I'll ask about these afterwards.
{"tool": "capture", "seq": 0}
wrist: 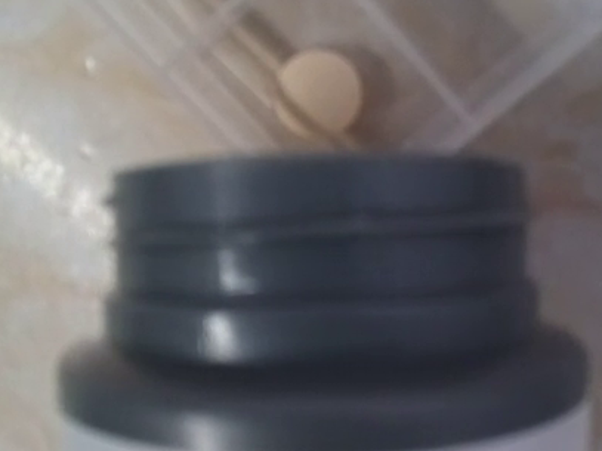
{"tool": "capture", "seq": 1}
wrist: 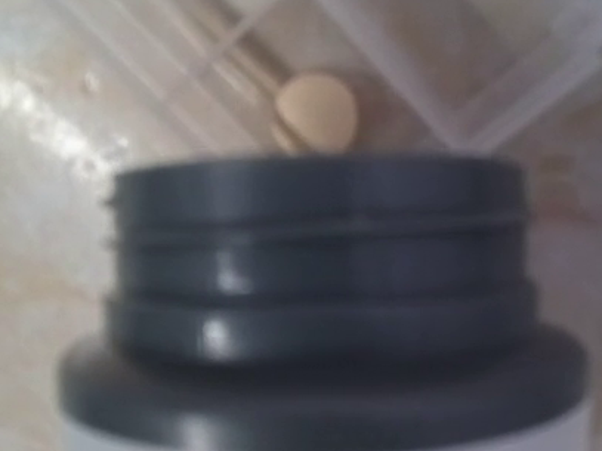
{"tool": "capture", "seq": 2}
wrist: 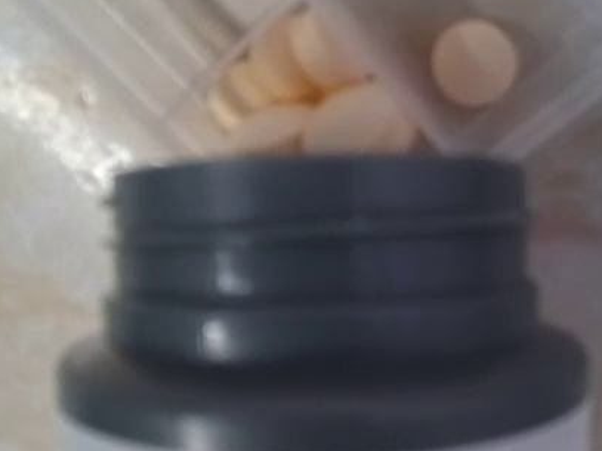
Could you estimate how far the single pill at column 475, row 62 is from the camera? Somewhere near 0.103 m.
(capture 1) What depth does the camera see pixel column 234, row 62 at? The depth is 0.111 m.
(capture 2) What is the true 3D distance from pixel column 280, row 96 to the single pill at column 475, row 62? It comes to 0.028 m.
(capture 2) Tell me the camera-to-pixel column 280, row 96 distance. Its depth is about 0.100 m.
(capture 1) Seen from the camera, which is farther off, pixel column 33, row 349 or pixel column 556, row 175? Pixel column 33, row 349 is deeper.
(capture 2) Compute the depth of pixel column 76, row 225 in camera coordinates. Depth: 0.120 m.
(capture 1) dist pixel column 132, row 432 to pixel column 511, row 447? Around 0.031 m, point to point.
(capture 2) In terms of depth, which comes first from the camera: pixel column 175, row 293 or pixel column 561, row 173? Pretty sure it's pixel column 175, row 293.
